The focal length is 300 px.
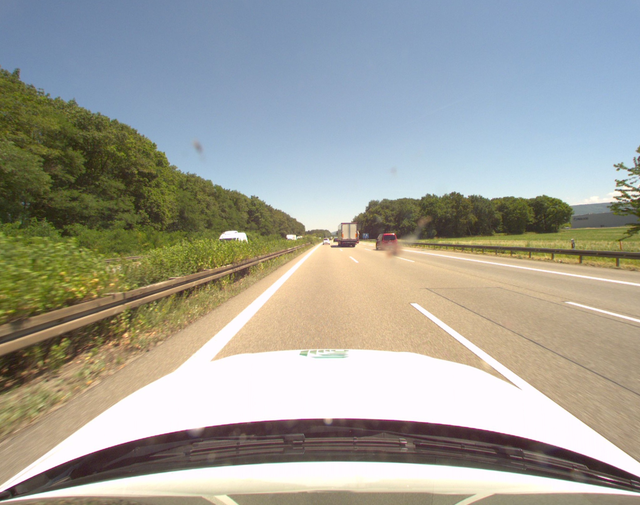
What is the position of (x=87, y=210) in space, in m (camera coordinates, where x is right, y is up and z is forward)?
(-30.48, 5.49, 39.40)

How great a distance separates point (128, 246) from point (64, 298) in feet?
143

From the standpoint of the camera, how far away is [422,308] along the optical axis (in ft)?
21.1

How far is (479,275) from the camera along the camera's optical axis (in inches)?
456

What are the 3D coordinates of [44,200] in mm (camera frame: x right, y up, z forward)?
(-32057, 5998, 34805)

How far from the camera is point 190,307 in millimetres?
6510

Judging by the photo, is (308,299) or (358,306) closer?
(358,306)

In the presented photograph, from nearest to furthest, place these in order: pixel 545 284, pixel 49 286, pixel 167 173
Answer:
pixel 49 286 → pixel 545 284 → pixel 167 173

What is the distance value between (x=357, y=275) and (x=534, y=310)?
6672 millimetres

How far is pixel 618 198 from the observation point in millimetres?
17758

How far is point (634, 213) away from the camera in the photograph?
17189 millimetres

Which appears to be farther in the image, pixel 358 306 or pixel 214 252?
pixel 214 252

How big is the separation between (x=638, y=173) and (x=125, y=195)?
191 ft

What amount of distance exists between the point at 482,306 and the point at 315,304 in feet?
11.7

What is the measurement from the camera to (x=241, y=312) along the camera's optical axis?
634cm

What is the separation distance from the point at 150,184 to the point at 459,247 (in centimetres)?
5135

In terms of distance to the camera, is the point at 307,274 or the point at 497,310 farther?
the point at 307,274

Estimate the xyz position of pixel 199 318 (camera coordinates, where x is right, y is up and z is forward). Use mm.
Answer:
(-2333, -1248, 5934)

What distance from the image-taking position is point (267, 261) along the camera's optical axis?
16581 mm

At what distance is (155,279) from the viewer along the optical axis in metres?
6.56

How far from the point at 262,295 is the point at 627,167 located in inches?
898

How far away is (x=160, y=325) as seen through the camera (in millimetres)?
5395

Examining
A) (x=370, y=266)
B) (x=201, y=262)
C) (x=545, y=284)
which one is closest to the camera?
(x=201, y=262)
